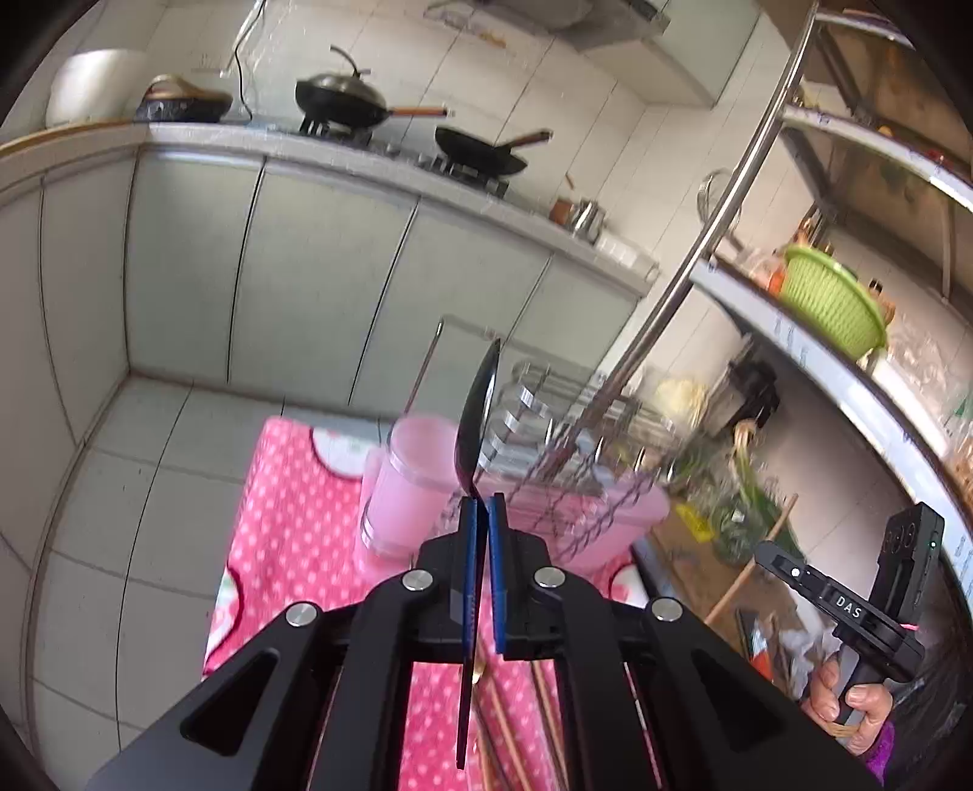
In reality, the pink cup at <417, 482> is 5.5 cm wide.
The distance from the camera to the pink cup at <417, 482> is 25.0 cm.
